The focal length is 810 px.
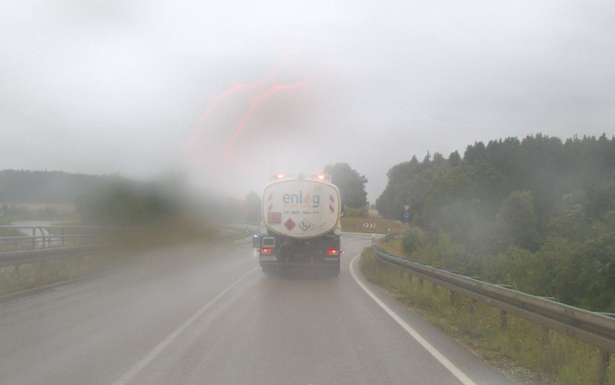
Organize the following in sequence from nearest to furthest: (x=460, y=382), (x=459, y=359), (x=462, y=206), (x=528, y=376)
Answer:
(x=460, y=382) < (x=528, y=376) < (x=459, y=359) < (x=462, y=206)

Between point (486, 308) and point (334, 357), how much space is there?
12.0 m

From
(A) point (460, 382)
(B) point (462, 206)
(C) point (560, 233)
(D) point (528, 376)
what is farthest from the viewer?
(B) point (462, 206)

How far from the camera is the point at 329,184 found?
24126 mm

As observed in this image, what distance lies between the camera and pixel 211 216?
2392cm

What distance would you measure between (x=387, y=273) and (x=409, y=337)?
12.9 m

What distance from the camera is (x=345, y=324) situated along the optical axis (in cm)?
2369

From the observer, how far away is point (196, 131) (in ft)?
78.6

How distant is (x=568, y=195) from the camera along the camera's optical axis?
53.7 feet

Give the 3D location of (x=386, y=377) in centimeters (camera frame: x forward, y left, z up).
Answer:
(822, -81, -180)

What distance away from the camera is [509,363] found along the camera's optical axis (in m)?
9.41

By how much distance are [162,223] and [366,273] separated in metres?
52.0

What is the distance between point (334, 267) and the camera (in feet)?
78.5

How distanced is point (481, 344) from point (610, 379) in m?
2.86

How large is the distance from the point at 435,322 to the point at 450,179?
1398 inches

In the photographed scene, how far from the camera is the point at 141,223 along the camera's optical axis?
73.9m

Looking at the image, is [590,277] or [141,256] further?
[141,256]

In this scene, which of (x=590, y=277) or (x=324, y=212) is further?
(x=324, y=212)

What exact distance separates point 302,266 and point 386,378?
15.7 m

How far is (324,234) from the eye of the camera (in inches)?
942

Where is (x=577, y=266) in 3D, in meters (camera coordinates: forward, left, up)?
(15.56, -5.24, -1.36)

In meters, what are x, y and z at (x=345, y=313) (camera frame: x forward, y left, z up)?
(23.75, -1.12, -3.38)

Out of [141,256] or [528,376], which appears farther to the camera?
[141,256]
